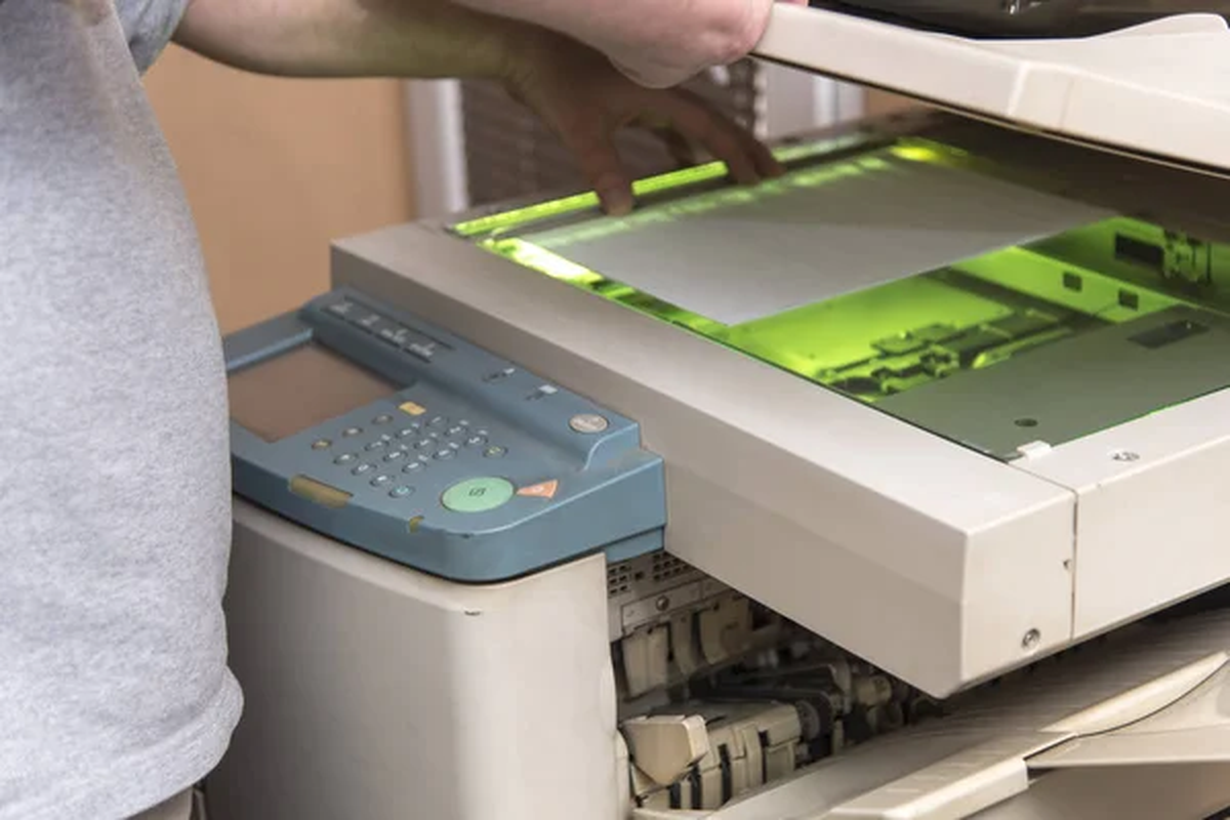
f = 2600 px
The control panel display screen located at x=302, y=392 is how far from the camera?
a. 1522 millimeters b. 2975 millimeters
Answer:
a
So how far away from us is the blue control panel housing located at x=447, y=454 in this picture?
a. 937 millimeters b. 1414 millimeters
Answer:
b
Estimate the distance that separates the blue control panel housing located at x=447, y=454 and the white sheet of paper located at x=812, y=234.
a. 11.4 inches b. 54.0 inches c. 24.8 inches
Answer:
a
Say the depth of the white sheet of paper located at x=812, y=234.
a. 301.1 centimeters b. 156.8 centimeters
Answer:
b
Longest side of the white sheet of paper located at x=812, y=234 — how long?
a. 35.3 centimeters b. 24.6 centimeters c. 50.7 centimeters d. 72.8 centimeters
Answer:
a
